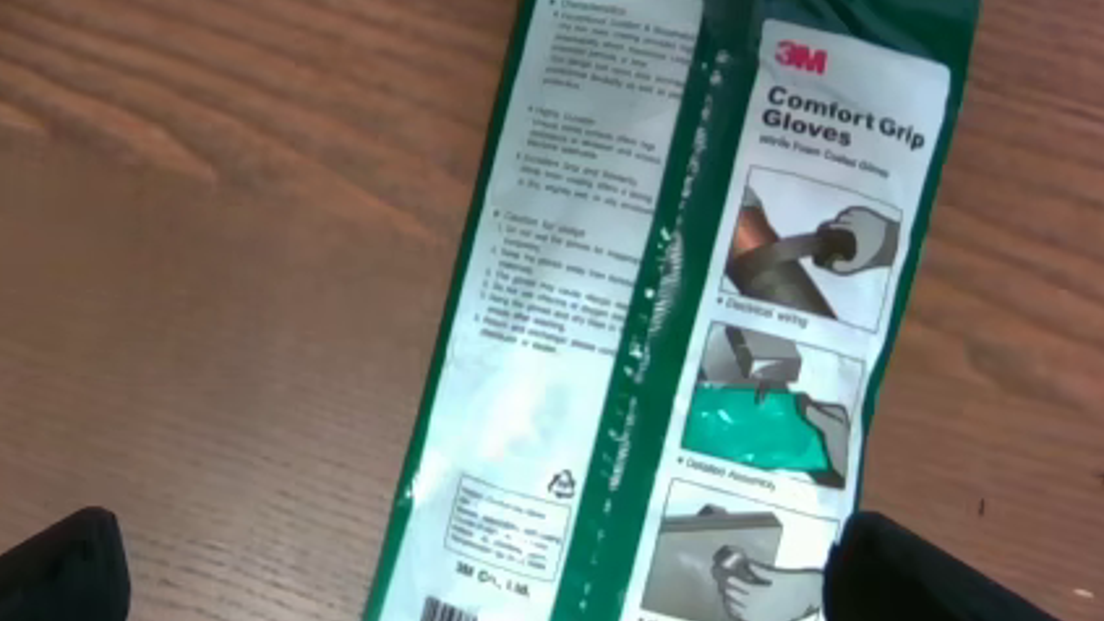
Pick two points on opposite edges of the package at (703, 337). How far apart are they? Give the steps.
True size ≈ 12.8 cm
Endpoints: (455, 280), (877, 378)
Apparent size = sqrt((877 - 455)^2 + (378 - 280)^2) = 433 px
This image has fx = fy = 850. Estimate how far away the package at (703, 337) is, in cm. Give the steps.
Distance from the camera = focal length * true size / apparent size = 850 * 12.8 / 433 = 25.1 cm
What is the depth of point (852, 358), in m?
0.25
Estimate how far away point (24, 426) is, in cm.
27.1
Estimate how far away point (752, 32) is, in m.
0.26
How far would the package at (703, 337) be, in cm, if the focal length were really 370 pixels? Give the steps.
Distance from the camera = focal length * true size / apparent size = 370 * 12.8 / 433 = 10.9 cm
